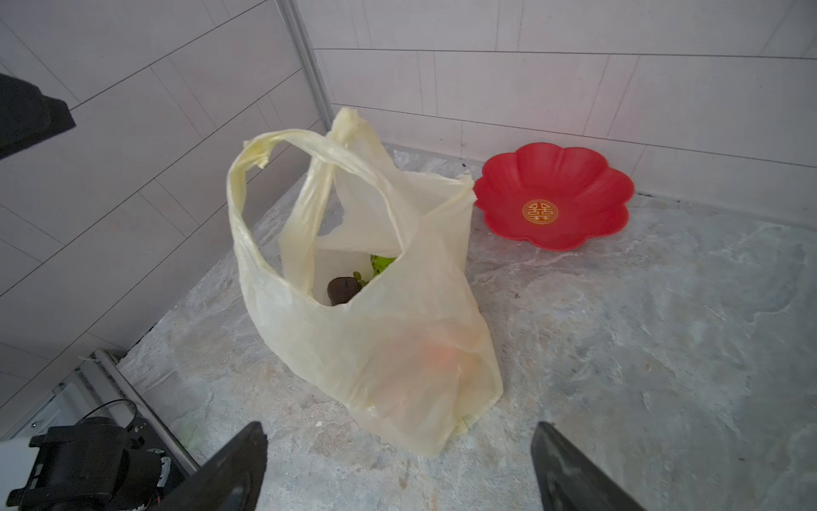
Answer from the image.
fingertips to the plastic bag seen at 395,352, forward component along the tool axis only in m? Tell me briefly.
Roughly 0.142 m ahead of the tips.
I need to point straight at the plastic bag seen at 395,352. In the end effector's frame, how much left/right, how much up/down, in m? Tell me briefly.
You'd move 0.002 m to the left and 0.092 m down.
